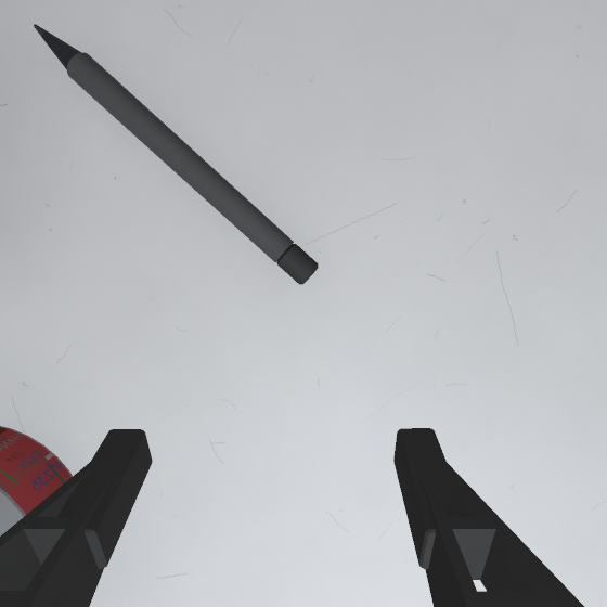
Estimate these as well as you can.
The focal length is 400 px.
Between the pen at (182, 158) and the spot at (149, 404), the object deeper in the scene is the spot at (149, 404).
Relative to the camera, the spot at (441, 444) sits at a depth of 16 cm.
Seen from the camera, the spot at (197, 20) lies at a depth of 14 cm.
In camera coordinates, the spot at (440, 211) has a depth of 15 cm.
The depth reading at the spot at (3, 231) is 16 cm.
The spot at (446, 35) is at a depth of 14 cm.
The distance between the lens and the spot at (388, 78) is 14 cm.
